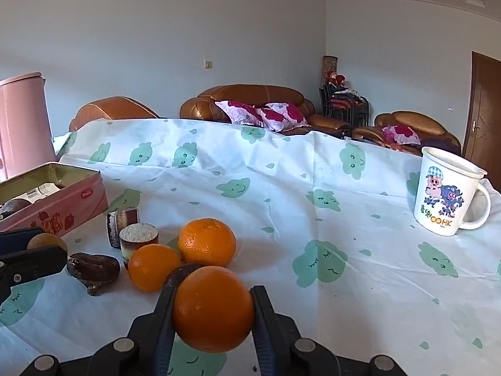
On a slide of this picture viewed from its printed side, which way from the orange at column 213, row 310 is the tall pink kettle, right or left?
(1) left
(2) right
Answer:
(1) left
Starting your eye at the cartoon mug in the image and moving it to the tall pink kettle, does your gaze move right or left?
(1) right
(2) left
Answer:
(2) left
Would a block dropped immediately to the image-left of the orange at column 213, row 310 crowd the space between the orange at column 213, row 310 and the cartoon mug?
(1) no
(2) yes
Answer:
(1) no
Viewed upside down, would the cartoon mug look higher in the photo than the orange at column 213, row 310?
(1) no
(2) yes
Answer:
(1) no
